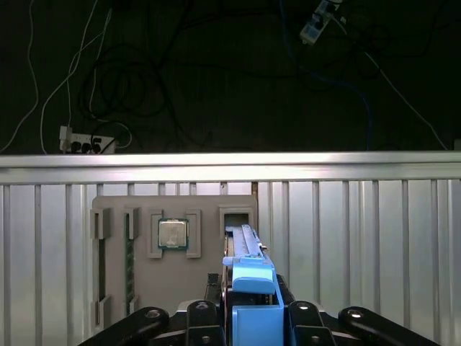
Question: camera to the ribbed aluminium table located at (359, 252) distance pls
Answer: 37.3 centimeters

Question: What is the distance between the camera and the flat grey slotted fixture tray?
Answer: 35.8 centimeters

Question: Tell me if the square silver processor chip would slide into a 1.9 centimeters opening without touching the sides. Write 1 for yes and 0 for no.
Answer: 0

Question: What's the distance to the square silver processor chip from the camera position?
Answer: 34.7 centimeters

